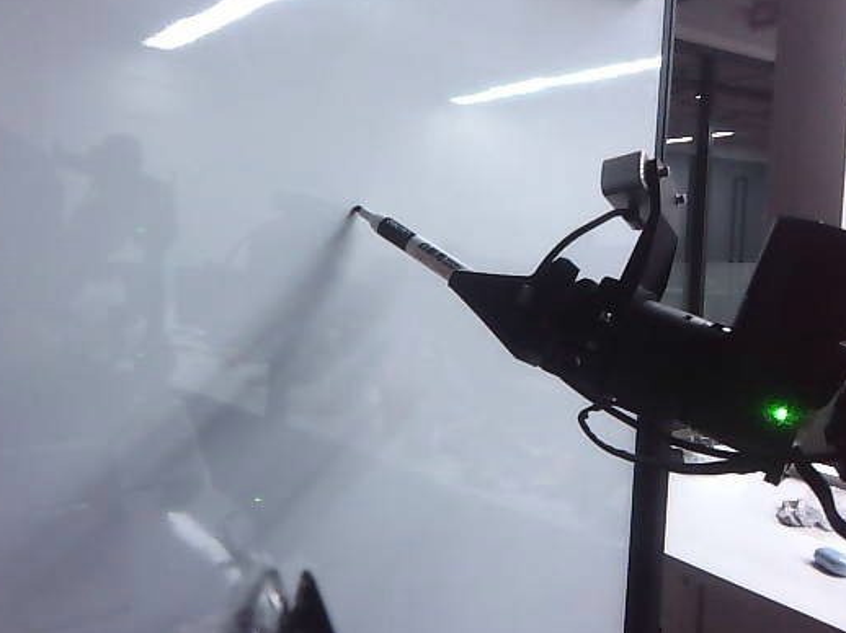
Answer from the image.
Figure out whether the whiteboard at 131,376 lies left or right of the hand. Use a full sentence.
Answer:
Relative to the gripper, the whiteboard at 131,376 is on the left.
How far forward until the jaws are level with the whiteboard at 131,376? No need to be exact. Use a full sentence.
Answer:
Along the tool axis, the whiteboard at 131,376 sits beyond the tool tip by 31 centimeters.
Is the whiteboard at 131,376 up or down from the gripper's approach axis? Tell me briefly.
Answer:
It's down.
